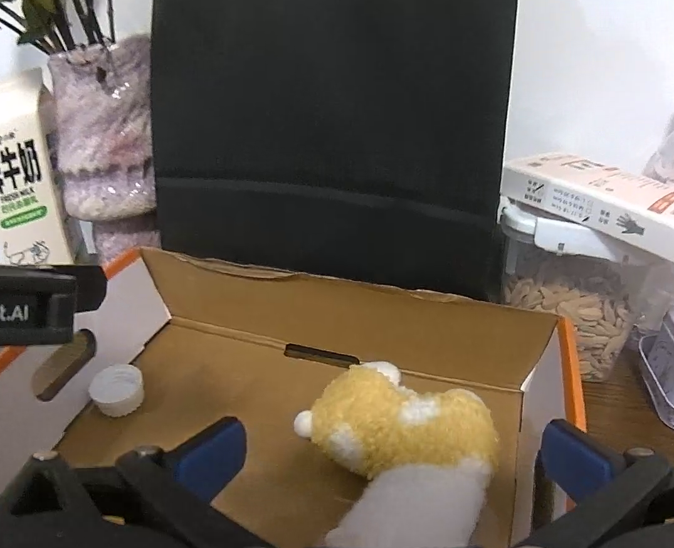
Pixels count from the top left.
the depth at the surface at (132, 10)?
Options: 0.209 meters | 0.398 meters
0.398 meters
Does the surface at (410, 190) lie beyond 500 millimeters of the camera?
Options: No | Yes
No
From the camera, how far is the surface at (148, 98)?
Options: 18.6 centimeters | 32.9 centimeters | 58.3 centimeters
32.9 centimeters
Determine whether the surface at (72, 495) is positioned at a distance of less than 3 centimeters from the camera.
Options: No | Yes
No
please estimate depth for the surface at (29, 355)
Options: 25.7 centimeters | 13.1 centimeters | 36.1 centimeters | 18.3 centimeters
25.7 centimeters
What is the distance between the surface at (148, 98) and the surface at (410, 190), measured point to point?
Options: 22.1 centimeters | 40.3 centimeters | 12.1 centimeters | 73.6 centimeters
22.1 centimeters
